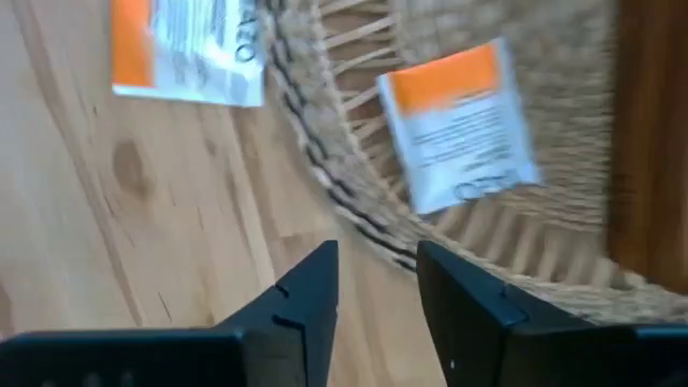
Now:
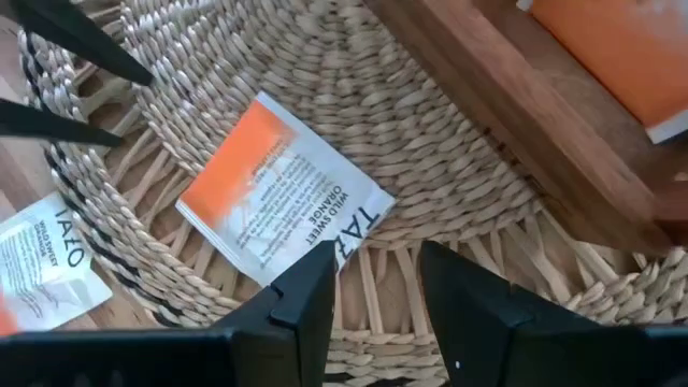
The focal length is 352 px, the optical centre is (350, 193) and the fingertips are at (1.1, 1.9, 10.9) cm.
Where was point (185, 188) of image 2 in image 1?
[393, 67]
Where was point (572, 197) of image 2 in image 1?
[654, 231]
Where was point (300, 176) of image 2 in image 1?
[488, 122]
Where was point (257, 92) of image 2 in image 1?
[497, 35]
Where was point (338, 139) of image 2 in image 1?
[527, 113]
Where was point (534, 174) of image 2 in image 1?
[636, 209]
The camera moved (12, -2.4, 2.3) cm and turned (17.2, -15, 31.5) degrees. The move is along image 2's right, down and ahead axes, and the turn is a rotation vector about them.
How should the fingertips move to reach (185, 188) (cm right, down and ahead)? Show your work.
Match in image 1: (393, 67)
Lens distortion: small
With the camera's turn undone = (393, 67) rotated by (-17.2, 15, -31.5) degrees = (437, 142)
Parallax in x = 437 - 185 = 252 px
Pixels from centre = 437 - 350 = 87 px
Depth = (focal length * move right - pixels from centre * move ahead) / parallax = (352 * 12 - 87 * 2.3) / 252 = (4224 - 200.1) / 252 = 4023.9 / 252 = 16.0 cm
Right of the camera = (x - centre x) * depth / focal length = (185 - 350) * 16.0 / 352 = -7.5 cm
Down from the camera = (y - centre y) * depth / focal length = (188 - 193) * 16.0 / 352 = -0.2 cm
Offset = (right, down, depth) - fingertips = (-7.5, -0.2, 16.0) - (1.1, 1.9, 10.9) = (-8.6, -2.1, 5.1) cm
Between the fingers? no
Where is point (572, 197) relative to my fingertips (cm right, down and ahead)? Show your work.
Match in image 1: (654, 231)
Lens distortion: small
With the camera's turn undone = (654, 231) rotated by (-17.2, 15, -31.5) degrees = (861, 110)
Parallax in x = 861 - 572 = 289 px
Pixels from centre = 861 - 350 = 511 px
Depth = (focal length * move right - pixels from centre * move ahead) / parallax = (352 * 12 - 511 * 2.3) / 289 = (4224 - 1175.3) / 289 = 3048.7 / 289 = 10.5 cm
Right of the camera = (x - centre x) * depth / focal length = (572 - 350) * 10.5 / 352 = 6.6 cm
Down from the camera = (y - centre y) * depth / focal length = (197 - 193) * 10.5 / 352 = 0.1 cm
Offset = (right, down, depth) - fingertips = (6.6, 0.1, 10.5) - (1.1, 1.9, 10.9) = (5.5, -1.8, -0.4) cm
Between the fingers? no
